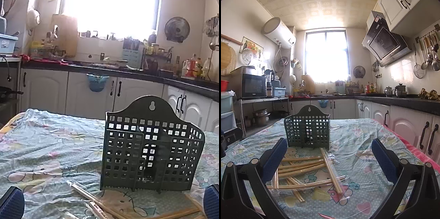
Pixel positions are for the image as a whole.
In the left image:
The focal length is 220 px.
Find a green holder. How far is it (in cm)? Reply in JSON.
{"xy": [149, 150], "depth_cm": 37.2}
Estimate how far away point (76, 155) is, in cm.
48.5
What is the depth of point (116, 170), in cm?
37.2
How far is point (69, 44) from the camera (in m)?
2.156
